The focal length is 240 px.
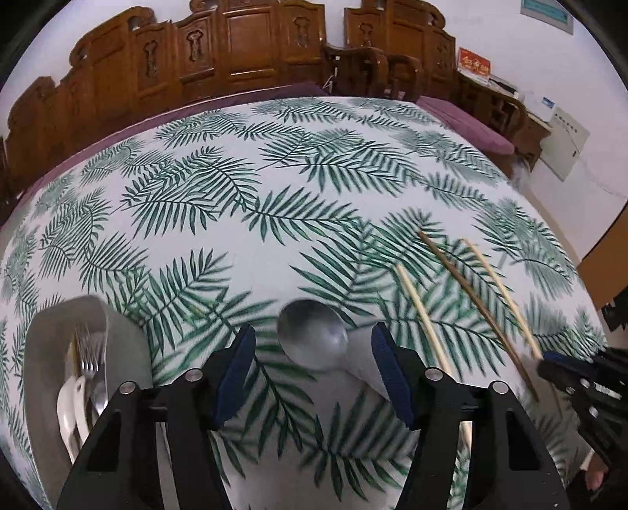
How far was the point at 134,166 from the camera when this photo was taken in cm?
29.1

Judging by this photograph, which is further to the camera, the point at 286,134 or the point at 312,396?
the point at 286,134

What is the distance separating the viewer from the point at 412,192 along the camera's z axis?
10.07 inches

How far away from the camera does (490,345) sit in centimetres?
15.4

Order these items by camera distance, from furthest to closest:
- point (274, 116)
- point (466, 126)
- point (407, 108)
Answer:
point (466, 126), point (407, 108), point (274, 116)

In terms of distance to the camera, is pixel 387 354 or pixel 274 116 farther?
pixel 274 116

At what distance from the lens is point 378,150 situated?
0.31 m

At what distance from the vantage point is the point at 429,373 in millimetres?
76

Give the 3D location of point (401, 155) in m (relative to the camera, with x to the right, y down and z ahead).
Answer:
(0.126, -0.161, 0.306)

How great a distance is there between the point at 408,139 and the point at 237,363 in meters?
0.41

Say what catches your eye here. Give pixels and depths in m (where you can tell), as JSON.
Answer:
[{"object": "fork", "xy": [89, 353]}, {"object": "grey tray", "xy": [118, 326], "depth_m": 0.110}, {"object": "white spoon", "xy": [69, 408]}]

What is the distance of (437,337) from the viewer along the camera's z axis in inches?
6.28

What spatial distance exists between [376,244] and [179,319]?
0.18 m

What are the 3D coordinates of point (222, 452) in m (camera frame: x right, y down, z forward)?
(-0.057, 0.117, 0.110)

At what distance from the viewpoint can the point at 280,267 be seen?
191 millimetres

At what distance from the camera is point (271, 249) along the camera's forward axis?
20.1cm

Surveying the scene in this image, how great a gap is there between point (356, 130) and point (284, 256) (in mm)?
278

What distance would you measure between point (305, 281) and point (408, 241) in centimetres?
10.4
